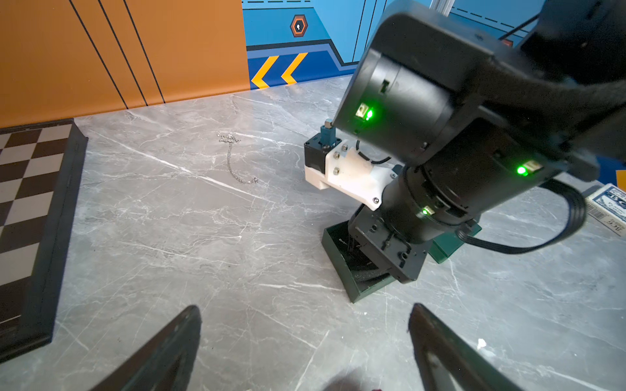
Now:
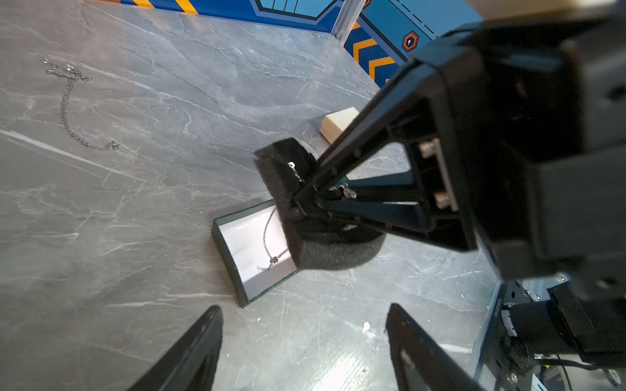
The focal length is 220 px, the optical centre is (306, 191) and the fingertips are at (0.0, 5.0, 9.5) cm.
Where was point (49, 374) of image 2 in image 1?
[233, 322]
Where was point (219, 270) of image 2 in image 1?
[330, 269]
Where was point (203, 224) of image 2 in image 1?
[314, 233]
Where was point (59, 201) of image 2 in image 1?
[230, 216]
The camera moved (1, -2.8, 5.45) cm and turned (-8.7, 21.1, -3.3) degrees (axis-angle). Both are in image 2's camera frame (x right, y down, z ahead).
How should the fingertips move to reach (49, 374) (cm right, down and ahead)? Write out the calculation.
Match in image 1: (233, 322)
Lens distortion: small
Without the rotation = (233, 322) rotated by (8.7, -21.1, 3.3) degrees = (128, 296)
Shift in x = 128 - 49 = 79 px
Pixels from centre = 128 - 306 = -178 px
Depth = (focal length · move right - pixels from centre · move ahead) / shift = (220 · 1 - (-178) · 5.45) / 79 = (220 - (-970.1)) / 79 = 1190.1 / 79 = 15.1 cm
Right of the camera ≈ -17.7 cm
Down from the camera ≈ 11.9 cm
Offset = (right, down, depth) - fingertips = (-17.7, 11.9, 15.1) - (0.0, 5.0, 9.5) = (-17.7, 6.9, 5.6) cm
Between the fingers? no
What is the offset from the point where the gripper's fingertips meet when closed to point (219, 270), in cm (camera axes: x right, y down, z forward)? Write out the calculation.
Match in image 1: (330, 269)
Lens distortion: small
Without the rotation = (330, 269) rotated by (8.7, -21.1, 3.3) degrees = (245, 233)
Shift in y = 233 - 270 = -37 px
Pixels from centre = 233 - 191 = 42 px
Depth = (focal length · move down - pixels from centre · move ahead) / shift = (220 · (-2.8) - 42 · 5.45) / (-37) = (-616 - 228.9) / (-37) = -844.9 / (-37) = 22.8 cm
Right of the camera ≈ -9.0 cm
Down from the camera ≈ 7.7 cm
Offset = (right, down, depth) - fingertips = (-9.0, 7.7, 22.8) - (0.0, 5.0, 9.5) = (-9.0, 2.7, 13.3) cm
Between the fingers? no
